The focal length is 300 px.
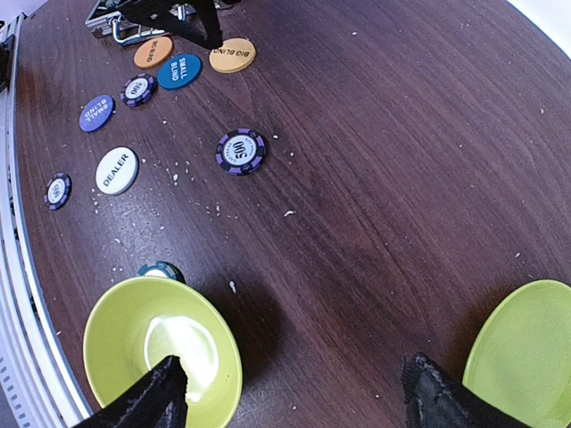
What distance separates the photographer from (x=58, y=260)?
9.08 inches

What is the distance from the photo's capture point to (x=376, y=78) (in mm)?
256

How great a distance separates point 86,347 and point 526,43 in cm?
55.3

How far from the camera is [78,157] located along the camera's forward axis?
0.260 metres

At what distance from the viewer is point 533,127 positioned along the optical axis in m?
0.232

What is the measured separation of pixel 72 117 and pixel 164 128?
14.2 centimetres

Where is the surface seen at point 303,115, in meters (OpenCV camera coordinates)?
(0.012, -0.083, 0.250)

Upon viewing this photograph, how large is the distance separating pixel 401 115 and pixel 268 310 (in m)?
0.195

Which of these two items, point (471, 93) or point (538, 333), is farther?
point (471, 93)

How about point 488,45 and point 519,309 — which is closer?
point 519,309

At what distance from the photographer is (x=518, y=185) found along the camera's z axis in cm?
21.8

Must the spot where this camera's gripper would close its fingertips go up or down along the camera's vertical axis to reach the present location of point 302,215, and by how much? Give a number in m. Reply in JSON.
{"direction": "up", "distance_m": 0.052}

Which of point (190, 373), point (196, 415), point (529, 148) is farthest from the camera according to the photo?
point (529, 148)

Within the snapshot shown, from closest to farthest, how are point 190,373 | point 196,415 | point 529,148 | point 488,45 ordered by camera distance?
point 196,415, point 190,373, point 529,148, point 488,45

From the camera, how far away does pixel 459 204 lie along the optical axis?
21.8 centimetres

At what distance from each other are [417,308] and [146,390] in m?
0.189

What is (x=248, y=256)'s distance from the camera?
8.67 inches

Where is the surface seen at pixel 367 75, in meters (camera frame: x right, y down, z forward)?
(0.072, -0.128, 0.258)

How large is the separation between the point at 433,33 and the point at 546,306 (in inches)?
11.73

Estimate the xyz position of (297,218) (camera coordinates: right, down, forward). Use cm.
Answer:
(0.6, 0.4, 22.6)

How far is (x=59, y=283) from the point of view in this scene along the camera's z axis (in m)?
0.224

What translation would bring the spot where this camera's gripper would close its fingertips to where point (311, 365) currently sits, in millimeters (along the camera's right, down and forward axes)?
(14, 54, 103)

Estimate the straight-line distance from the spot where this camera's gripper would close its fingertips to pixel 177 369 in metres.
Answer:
0.040

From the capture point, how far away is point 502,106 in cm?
24.1

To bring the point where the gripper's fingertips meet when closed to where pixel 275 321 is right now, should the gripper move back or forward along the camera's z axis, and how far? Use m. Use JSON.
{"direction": "forward", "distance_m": 0.114}

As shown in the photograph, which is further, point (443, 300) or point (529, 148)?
point (529, 148)

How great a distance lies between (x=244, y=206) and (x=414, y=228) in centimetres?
13.1
